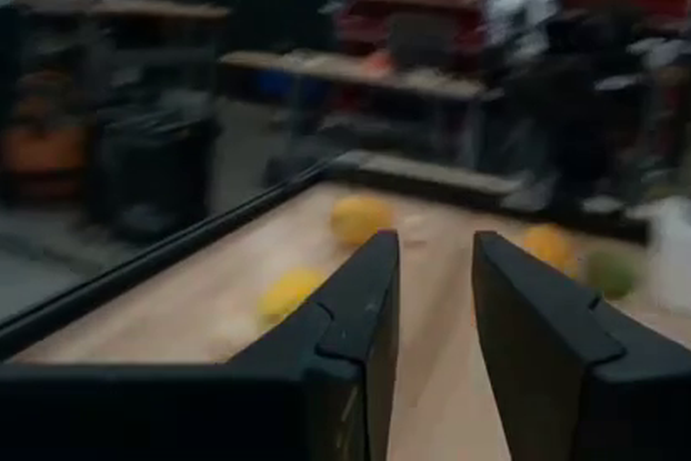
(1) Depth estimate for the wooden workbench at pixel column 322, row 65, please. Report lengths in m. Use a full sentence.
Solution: The distance from the camera to the wooden workbench at pixel column 322, row 65 is 3.296 m.
